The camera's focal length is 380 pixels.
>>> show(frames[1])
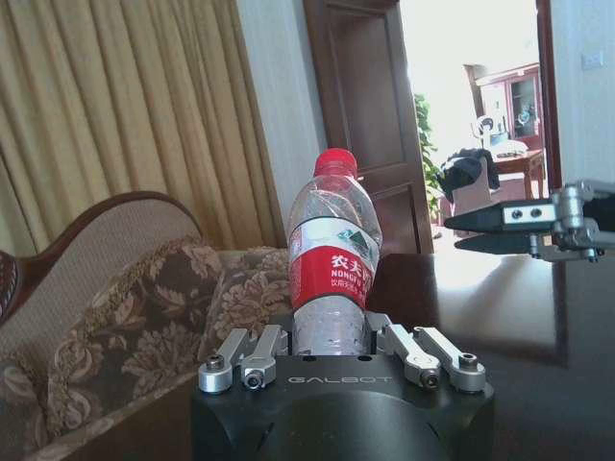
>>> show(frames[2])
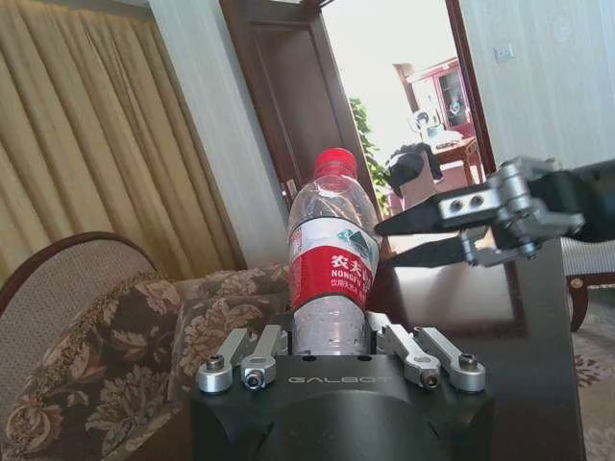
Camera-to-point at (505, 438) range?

The camera is 0.32m from the point at (505, 438).

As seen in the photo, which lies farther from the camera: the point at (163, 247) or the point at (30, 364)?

the point at (163, 247)

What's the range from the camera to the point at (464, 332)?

Approximately 0.49m.

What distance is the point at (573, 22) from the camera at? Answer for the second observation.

It's roughly 1.72m from the lens.

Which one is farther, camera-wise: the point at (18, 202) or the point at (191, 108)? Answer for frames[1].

It's the point at (191, 108).

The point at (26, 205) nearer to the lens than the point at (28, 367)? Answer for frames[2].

no

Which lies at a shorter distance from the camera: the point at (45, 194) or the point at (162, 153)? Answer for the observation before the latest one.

The point at (45, 194) is closest.

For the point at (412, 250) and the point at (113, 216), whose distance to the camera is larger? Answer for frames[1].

The point at (412, 250) is further.

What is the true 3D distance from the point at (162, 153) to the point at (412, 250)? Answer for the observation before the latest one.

Roughly 1.73m.

